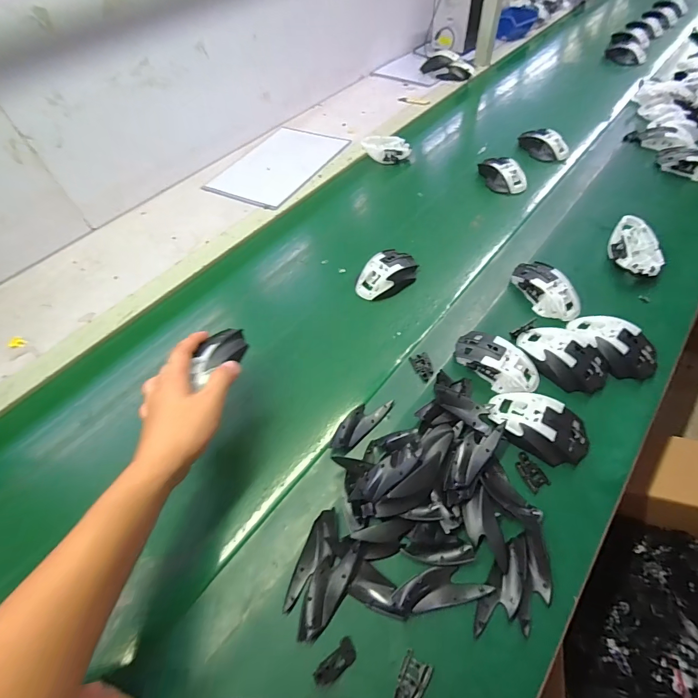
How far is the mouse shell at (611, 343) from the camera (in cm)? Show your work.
Edge pixels: (590, 316), (650, 378)
Real size ≈ 12.2 cm
Size in the image = sqrt((650 - 590)^2 + (378 - 316)^2) = 86 px
Focal length ≈ 370 px
Distance = focal length * real size / size in the image = 370 * 12.2 / 86 = 52.5 cm
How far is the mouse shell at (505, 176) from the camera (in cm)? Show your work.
Edge pixels: (478, 174), (525, 174)
Real size ≈ 9.8 cm
Size in the image = 525 - 478 = 47 px
Distance = focal length * real size / size in the image = 370 * 9.8 / 47 = 77.1 cm
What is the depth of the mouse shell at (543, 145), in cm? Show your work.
Edge pixels: (518, 145), (567, 145)
Real size ≈ 11.1 cm
Size in the image = 567 - 518 = 49 px
Distance = focal length * real size / size in the image = 370 * 11.1 / 49 = 83.8 cm
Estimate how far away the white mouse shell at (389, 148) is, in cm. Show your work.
Edge pixels: (362, 148), (411, 149)
Real size ≈ 11.2 cm
Size in the image = sqrt((411 - 362)^2 + (149 - 148)^2) = 49 px
Distance = focal length * real size / size in the image = 370 * 11.2 / 49 = 84.6 cm
